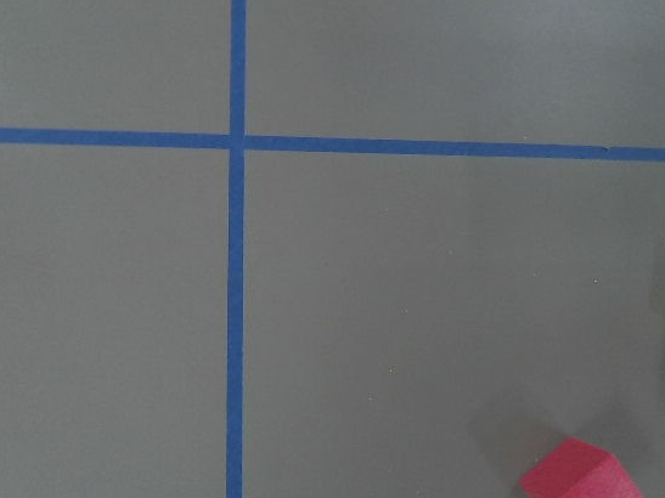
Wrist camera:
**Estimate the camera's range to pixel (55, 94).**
36.4 centimetres

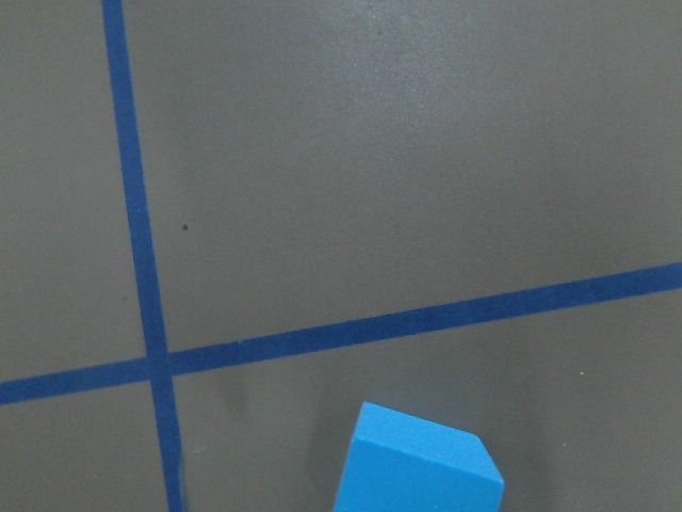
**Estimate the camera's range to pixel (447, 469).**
15.2 centimetres

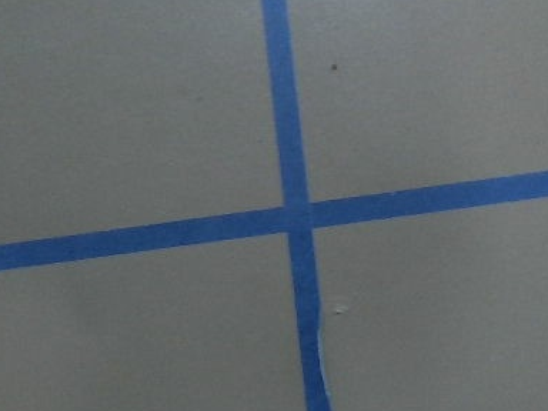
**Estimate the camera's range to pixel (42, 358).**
26.0 centimetres

